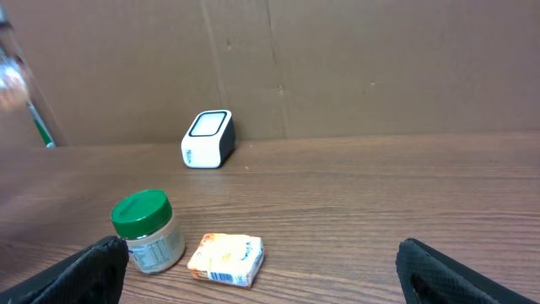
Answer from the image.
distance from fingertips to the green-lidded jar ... 254 millimeters
